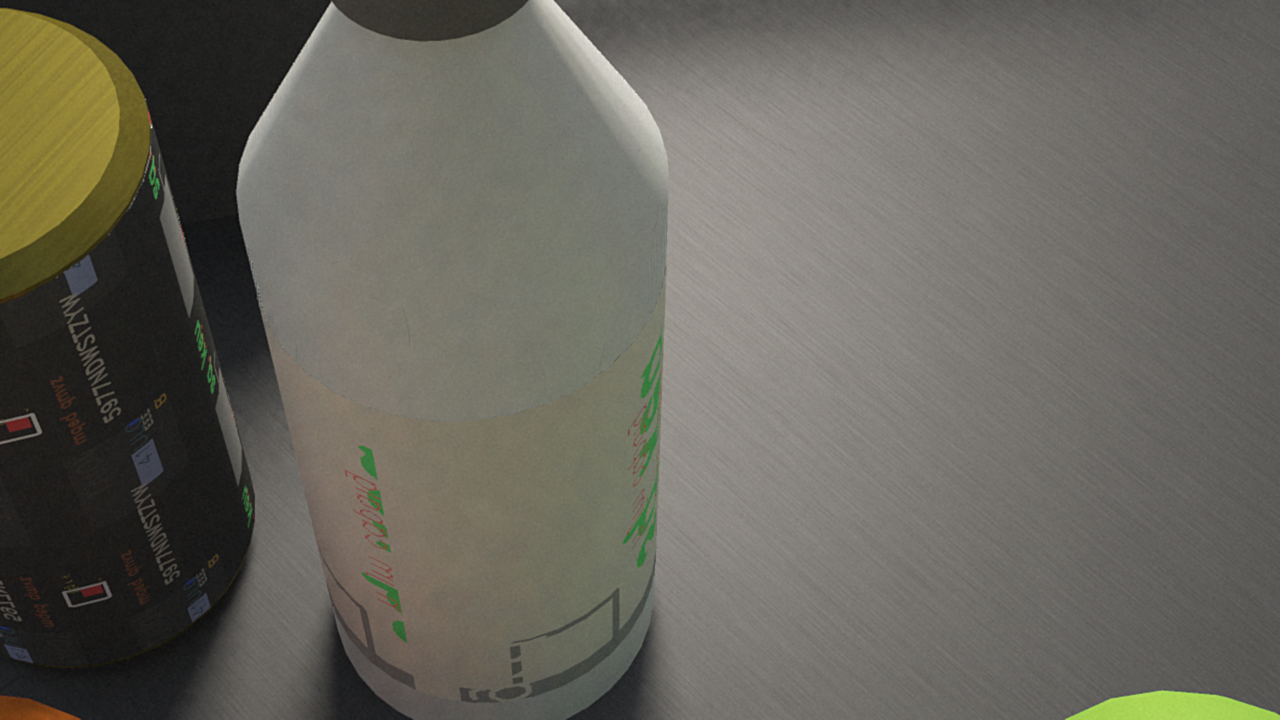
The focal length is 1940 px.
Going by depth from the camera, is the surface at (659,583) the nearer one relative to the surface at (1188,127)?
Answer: yep
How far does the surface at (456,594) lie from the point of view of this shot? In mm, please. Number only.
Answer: 333
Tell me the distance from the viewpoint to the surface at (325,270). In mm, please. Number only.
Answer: 275
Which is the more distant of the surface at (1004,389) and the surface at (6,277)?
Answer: surface at (1004,389)
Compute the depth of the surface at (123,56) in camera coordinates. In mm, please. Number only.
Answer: 407
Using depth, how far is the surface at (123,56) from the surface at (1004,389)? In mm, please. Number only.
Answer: 202
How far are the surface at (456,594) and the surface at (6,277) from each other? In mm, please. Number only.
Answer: 92
